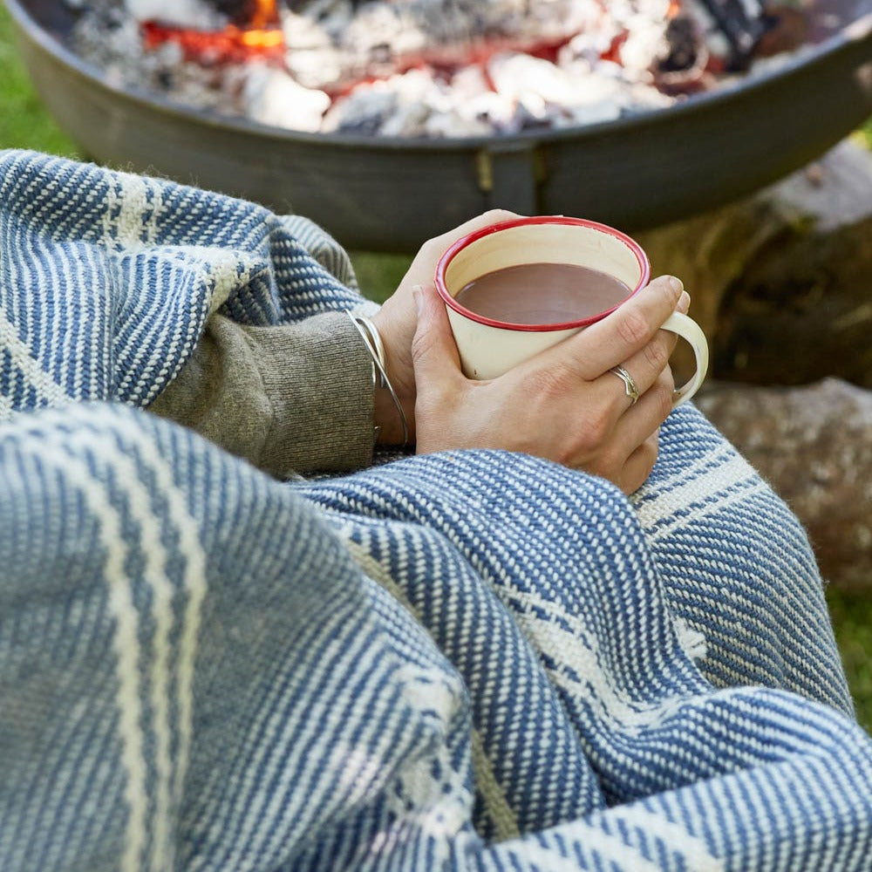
Please estimate how far the silver bangle bracelet near 378,366 lies from the cream enamel mug near 545,247. In inches, please. No need to be exact. -> 4 inches.
what depth is the cream enamel mug at
In inches, please. No need to be exact. -> 27 inches.
Depth estimate for the silver bangle bracelet near 378,366, please. In inches, please. No need to be exact. -> 29 inches.
